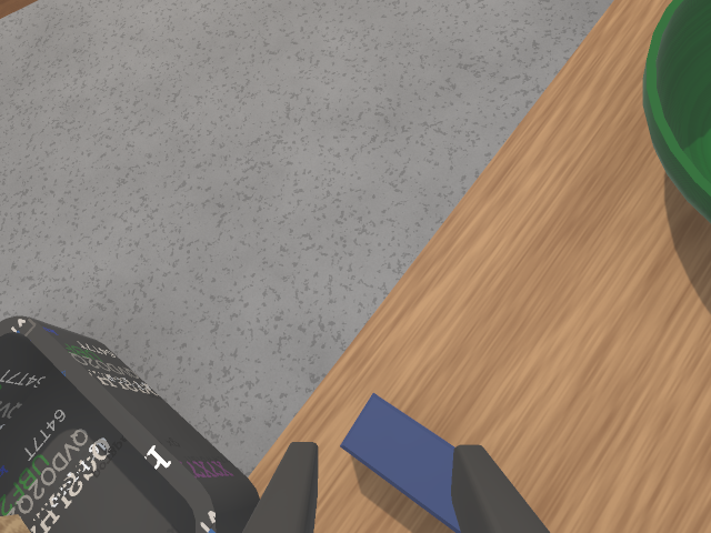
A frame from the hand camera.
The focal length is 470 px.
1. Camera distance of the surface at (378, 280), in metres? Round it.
The surface at (378, 280) sits about 0.19 m away.
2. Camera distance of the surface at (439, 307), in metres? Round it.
The surface at (439, 307) sits about 0.18 m away.
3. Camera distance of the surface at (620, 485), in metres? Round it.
The surface at (620, 485) sits about 0.15 m away.
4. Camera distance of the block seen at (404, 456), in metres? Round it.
The block seen at (404, 456) sits about 0.15 m away.
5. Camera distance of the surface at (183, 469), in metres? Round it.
The surface at (183, 469) sits about 0.14 m away.
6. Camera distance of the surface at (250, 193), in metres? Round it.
The surface at (250, 193) sits about 0.22 m away.
